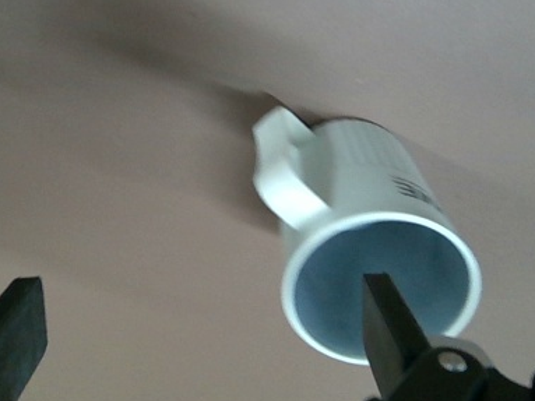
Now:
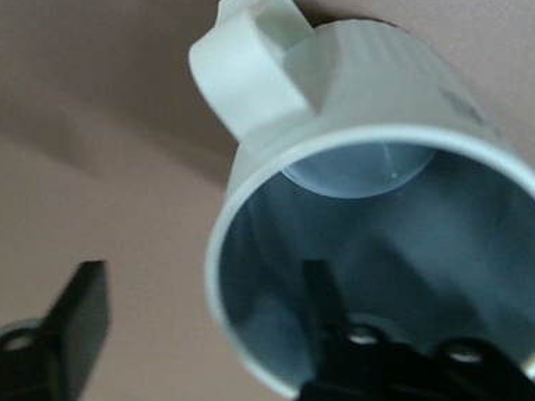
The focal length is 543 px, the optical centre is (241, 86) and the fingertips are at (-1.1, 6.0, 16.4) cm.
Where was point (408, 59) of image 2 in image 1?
[373, 153]
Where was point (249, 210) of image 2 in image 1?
[304, 268]
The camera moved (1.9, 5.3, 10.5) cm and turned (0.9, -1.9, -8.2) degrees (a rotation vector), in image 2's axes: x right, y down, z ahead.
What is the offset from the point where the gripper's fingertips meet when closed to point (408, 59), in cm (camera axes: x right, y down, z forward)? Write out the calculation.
Match in image 1: (373, 153)
Lens distortion: small
With the camera's turn undone = (373, 153) rotated by (-0.9, 1.9, 8.2) degrees = (381, 182)
Disparity in y = 182 - 59 = 123 px
Pixels from centre = 182 - 86 = 96 px
Depth = (focal length · move down - pixels from centre · move ahead) / disparity = (543 · 5.3 - 96 · 10.5) / 123 = (2877.9 - 1008) / 123 = 1869.9 / 123 = 15.2 cm
Right of the camera = (x - centre x) · depth / focal length = (408 - 241) · 15.2 / 543 = 4.7 cm
Down from the camera = (y - centre y) · depth / focal length = (59 - 86) · 15.2 / 543 = -0.8 cm
From the fingertips = (right, down, depth) - fingertips = (4.7, -0.8, 15.2) - (-1.1, 6.0, 16.4) = (5.8, -6.8, -1.2) cm
Would closing now pinch that exact spot? no
